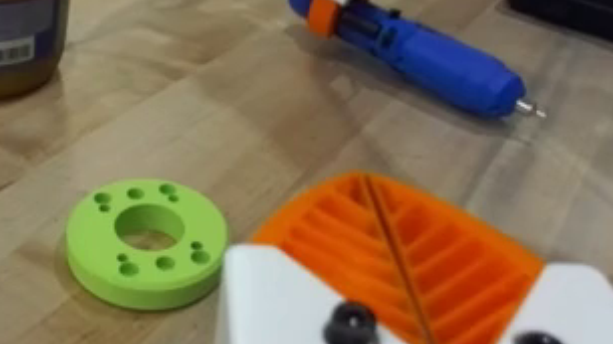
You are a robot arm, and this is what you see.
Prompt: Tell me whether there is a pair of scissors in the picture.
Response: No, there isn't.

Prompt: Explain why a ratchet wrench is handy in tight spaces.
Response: It can turn a fastener with short back-and-forth swings without being lifted off and repositioned.

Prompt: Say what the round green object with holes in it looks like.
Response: A ring-shaped disc, possibly plastic

Prompt: Out of the surface at (561, 49) and the surface at (445, 266), which is closer in?
Response: The surface at (445, 266) is closer to the camera.

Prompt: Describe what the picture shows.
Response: A gripper with orange ribbed and white parts is held over a wooden surface with a green ring-shaped part, a blue tool and part of a jar on it.

Prompt: If you measured from the camera, how much farther would the surface at (87, 33) be than the surface at (346, 262)? [mm] Roughly is fine.
Response: Looks like 440 mm.

Prompt: What is the Euclidean distance between the screwdriver located at (423, 59) and the surface at (575, 81)? [mm] Roughly is fine.
Response: About 164 mm, straight-line.

Prompt: How far is the screwdriver located at (423, 59) from me, looking through this camera? [mm] Roughly is fine.
Response: It's 547 mm away.

